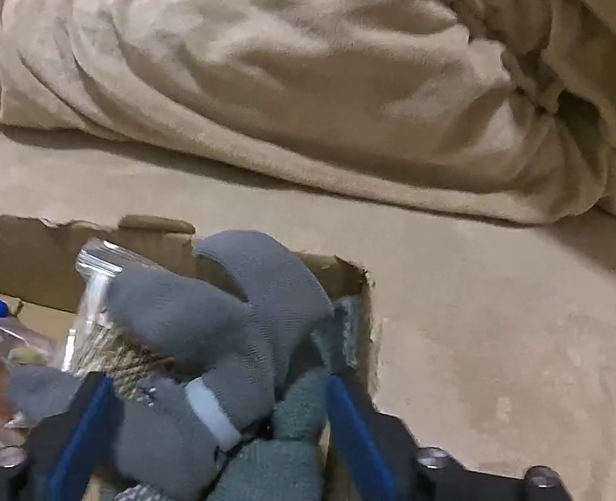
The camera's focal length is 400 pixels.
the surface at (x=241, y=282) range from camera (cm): 12.7
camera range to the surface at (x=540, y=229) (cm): 31.1
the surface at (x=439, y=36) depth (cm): 24.4
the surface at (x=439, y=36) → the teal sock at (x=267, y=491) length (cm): 28.2
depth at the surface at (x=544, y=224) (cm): 31.5
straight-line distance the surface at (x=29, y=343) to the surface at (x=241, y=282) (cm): 10.4
